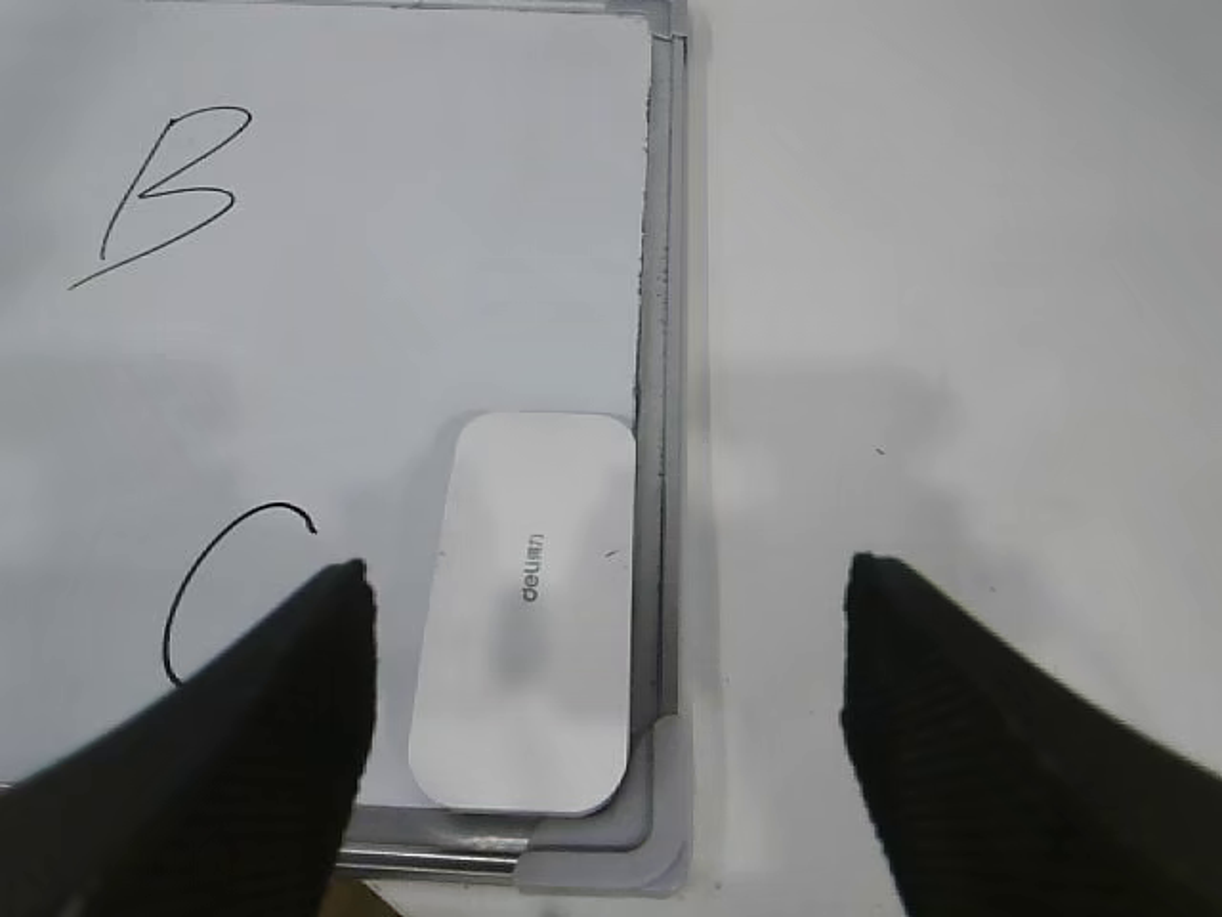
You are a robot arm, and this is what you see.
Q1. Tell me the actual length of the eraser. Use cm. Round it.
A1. 13 cm

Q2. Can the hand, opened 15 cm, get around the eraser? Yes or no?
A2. yes

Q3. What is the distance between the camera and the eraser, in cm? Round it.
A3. 28 cm

